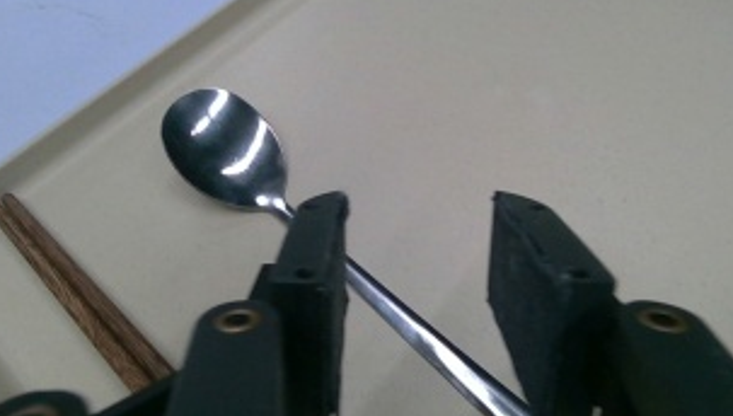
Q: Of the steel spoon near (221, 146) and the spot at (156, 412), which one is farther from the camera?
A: steel spoon near (221, 146)
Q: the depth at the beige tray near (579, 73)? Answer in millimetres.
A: 202
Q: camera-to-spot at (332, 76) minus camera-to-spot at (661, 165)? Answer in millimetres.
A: 46
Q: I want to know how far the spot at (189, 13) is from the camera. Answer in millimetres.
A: 262
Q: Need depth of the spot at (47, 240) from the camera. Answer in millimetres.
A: 179
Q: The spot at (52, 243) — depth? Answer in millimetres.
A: 178
